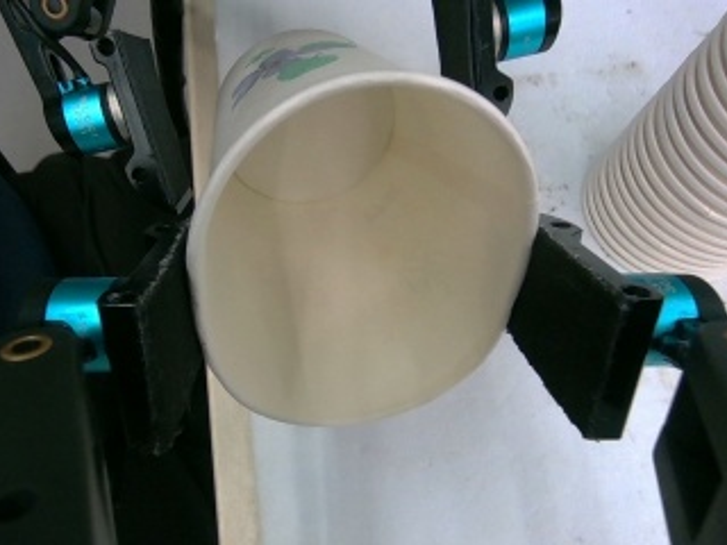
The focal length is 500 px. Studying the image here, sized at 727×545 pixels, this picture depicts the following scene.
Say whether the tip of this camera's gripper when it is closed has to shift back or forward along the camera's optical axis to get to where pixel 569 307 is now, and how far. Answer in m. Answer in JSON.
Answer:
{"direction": "back", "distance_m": 0.024}

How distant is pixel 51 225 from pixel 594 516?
337 mm

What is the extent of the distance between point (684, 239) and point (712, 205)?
0.020 meters

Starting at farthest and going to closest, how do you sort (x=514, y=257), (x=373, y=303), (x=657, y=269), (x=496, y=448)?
(x=657, y=269) > (x=496, y=448) > (x=373, y=303) > (x=514, y=257)

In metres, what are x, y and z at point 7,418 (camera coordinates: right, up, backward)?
(-0.041, -0.017, -0.053)

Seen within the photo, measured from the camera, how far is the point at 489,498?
18.4cm

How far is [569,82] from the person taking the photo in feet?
0.843

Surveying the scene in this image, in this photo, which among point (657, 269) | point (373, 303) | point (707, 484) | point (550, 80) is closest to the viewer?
point (707, 484)

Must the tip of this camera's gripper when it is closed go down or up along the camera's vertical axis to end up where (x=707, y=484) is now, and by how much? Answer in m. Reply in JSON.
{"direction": "down", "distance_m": 0.020}

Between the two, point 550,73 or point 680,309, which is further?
point 550,73

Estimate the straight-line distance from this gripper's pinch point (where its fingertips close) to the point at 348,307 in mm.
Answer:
16

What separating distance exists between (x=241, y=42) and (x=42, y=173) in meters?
0.183

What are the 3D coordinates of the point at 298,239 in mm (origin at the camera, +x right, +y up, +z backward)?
(-20, 10, -148)

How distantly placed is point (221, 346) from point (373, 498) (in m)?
0.116

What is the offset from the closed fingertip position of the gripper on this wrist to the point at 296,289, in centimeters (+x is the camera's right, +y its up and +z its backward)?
(-1.6, 0.2, -1.7)

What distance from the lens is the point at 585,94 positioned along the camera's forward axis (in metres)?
0.255

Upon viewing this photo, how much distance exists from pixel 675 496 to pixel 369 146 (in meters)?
0.115

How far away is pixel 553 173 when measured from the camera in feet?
0.774

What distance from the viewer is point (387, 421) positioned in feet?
0.625

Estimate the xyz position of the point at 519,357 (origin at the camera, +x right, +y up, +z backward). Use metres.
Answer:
(0.061, -0.034, -0.203)

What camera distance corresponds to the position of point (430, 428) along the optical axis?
19.1 cm

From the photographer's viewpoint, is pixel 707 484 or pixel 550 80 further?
pixel 550 80

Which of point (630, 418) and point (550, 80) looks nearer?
point (630, 418)

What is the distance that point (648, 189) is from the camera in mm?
190

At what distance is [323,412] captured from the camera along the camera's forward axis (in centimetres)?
10.3

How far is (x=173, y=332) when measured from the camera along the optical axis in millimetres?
81

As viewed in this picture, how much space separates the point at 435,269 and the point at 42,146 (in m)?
1.014
